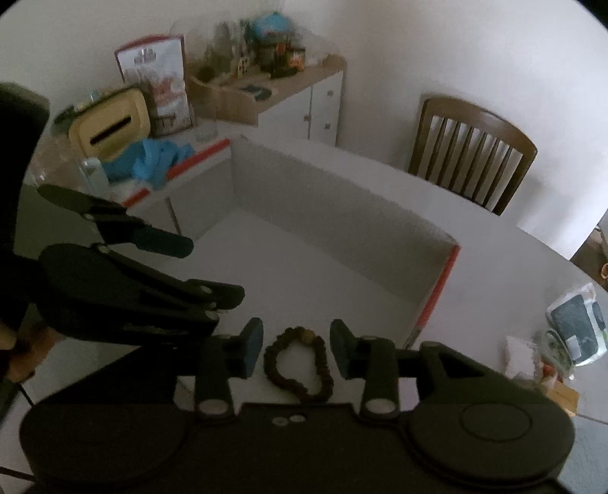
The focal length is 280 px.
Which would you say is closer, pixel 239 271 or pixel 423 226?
pixel 423 226

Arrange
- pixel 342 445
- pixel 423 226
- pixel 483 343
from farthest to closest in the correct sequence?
pixel 483 343, pixel 423 226, pixel 342 445

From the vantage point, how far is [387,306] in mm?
287

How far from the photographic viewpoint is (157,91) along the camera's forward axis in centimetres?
44.6

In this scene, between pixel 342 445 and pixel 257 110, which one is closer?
pixel 342 445

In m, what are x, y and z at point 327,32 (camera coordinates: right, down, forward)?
(0.112, -0.845, 0.804)

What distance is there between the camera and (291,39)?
78.1 cm

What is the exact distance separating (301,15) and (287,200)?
3.215ft

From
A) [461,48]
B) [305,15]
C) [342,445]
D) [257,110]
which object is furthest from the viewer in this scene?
[305,15]

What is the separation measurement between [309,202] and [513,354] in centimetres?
28.6

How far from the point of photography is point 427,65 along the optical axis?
29.11 inches

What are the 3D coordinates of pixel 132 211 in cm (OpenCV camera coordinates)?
(-16.1, -4.6, 24.0)

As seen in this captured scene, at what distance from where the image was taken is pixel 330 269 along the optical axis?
1.040 feet

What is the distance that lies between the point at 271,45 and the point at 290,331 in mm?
882

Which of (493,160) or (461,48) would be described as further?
(493,160)

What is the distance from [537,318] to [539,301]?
0.106 feet

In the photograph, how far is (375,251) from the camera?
0.27 m

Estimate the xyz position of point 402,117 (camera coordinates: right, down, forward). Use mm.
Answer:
(402, -540, 935)

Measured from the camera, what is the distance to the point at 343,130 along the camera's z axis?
1.09 m

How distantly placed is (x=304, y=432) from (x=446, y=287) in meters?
0.31

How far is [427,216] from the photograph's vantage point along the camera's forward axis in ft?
1.26

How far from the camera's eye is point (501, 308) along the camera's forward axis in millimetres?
287

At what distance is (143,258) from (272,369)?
0.18m
